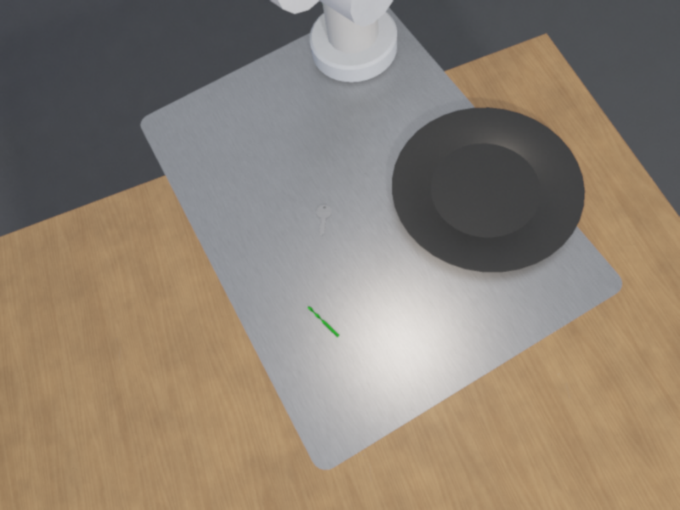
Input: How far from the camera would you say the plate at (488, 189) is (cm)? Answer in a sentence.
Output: It's 76.7 centimetres away.
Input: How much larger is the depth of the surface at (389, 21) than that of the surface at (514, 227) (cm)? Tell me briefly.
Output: Roughly 11.9 centimetres.
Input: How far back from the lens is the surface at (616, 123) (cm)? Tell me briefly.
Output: Around 165.2 centimetres.
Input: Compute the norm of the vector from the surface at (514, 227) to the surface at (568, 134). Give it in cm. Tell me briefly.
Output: Around 17.4 centimetres.
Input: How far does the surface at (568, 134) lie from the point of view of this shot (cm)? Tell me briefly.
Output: 79.7 centimetres.
